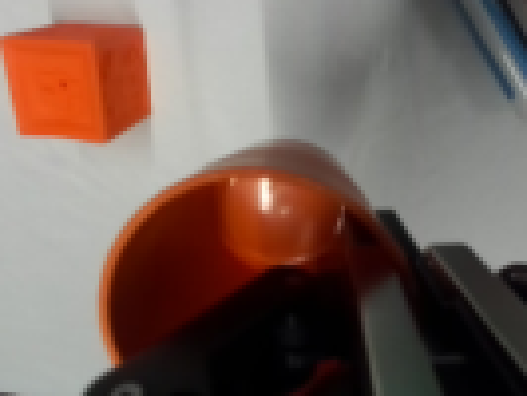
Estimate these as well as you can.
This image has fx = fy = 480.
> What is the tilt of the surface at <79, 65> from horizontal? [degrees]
4°
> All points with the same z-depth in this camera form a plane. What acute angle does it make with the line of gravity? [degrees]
59°
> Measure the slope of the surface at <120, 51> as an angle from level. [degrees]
89°
